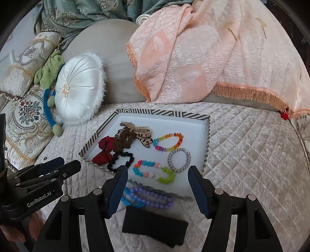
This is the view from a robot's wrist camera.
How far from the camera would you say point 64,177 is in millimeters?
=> about 115 millimeters
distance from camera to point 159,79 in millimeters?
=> about 414 millimeters
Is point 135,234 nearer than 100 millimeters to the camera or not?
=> no
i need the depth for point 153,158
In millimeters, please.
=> about 286 millimeters
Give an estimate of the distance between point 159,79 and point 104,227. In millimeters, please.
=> about 458 millimeters
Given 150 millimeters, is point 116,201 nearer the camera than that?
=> yes
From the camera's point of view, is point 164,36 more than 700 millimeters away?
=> no
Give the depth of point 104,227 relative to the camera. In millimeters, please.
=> about 45 millimeters
